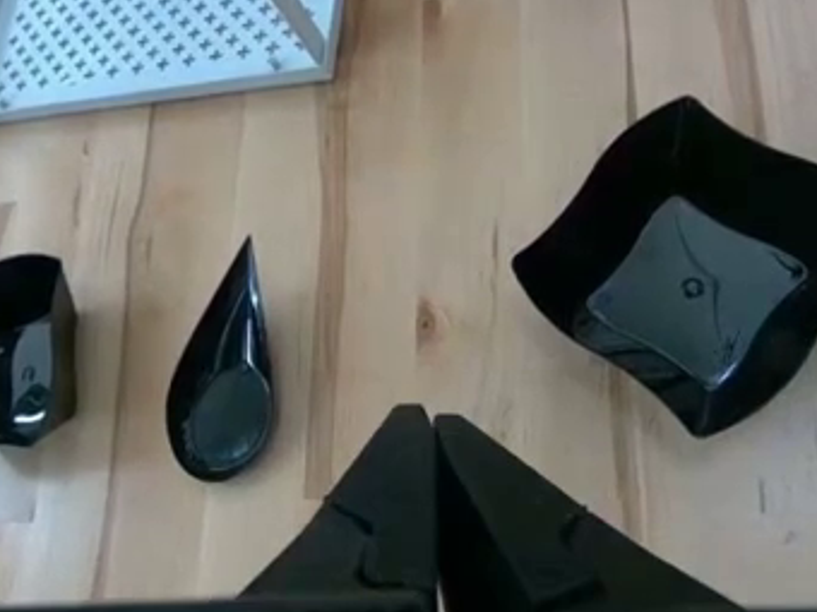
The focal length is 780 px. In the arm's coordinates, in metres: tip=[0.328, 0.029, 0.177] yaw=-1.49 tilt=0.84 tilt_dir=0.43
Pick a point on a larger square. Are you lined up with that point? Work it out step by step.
Larger square: pixel (707, 291)
Where the gripper would land, going straight down: (586, 571)
Error right in the image ≈ 0.051 m
Error up in the image ≈ 0.087 m
Image right, in the arm's axes = (cos(yaw), sin(yaw)) = (cos(-1.49), sin(-1.49)) = (0.081, -0.997)
Image up, in the arm's axes = (-sin(yaw), cos(yaw)) = (0.997, 0.081)
Move = error right * image right + error up * image up = 0.051 * (0.081, -0.997) + 0.087 * (0.997, 0.081) = (0.091, -0.044) m
New position = tip + move = (0.328, 0.029) + (0.091, -0.044) = (0.419, -0.015) m
Distance to move = sqrt(0.091^2 + (-0.044)^2) = 0.101 m
Lined up (within 0.02 m)? 0.101 >= 0.02, so no
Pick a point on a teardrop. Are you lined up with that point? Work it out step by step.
Teardrop: pixel (224, 361)
Where the gripper would land, going straight down: (586, 571)
Error right in the image ≈ -0.132 m
Error up in the image ≈ 0.084 m
Image right, in the arm's axes = (cos(yaw), sin(yaw)) = (cos(-1.49), sin(-1.49)) = (0.081, -0.997)
Image up, in the arm's axes = (-sin(yaw), cos(yaw)) = (0.997, 0.081)
Move = error right * image right + error up * image up = -0.132 * (0.081, -0.997) + 0.084 * (0.997, 0.081) = (0.073, 0.138) m
New position = tip + move = (0.328, 0.029) + (0.073, 0.138) = (0.401, 0.167) m
Distance to move = sqrt(0.073^2 + 0.138^2) = 0.156 m
Lined up (within 0.02 m)? 0.156 >= 0.02, so no
